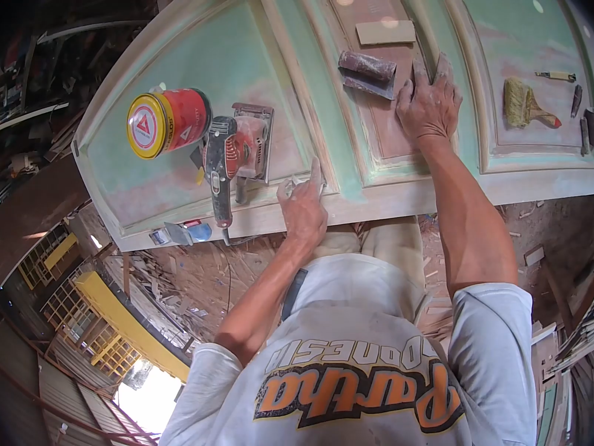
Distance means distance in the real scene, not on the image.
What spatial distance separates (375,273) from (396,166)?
249mm

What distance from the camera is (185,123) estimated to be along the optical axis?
0.413 meters

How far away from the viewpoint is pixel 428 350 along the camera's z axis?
20.8cm

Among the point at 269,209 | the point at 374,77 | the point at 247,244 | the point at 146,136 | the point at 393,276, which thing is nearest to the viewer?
the point at 374,77

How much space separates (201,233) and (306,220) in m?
0.445

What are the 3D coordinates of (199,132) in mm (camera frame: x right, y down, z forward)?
(-238, -221, 488)

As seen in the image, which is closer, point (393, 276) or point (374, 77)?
point (374, 77)

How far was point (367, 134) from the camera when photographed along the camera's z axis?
433 millimetres

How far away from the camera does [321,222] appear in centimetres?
44.6

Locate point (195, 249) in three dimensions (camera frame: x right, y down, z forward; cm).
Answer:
(-100.1, 25.4, 207.7)

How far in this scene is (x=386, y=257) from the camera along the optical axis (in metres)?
0.553

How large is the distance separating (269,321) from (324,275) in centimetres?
17.9

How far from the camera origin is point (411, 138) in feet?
1.259

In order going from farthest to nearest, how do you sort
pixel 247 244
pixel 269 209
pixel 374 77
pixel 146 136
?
pixel 247 244 > pixel 269 209 > pixel 146 136 > pixel 374 77

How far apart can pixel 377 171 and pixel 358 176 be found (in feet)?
0.143

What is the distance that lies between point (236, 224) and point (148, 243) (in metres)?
0.548

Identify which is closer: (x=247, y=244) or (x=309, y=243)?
(x=309, y=243)

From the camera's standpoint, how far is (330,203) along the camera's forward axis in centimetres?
53.7

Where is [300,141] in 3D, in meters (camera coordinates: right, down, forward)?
(0.007, -0.180, 0.480)

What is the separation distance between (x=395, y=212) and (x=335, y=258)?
184 millimetres

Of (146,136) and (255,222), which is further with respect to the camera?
(255,222)

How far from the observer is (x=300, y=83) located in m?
0.392

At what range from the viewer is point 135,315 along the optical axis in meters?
1.974
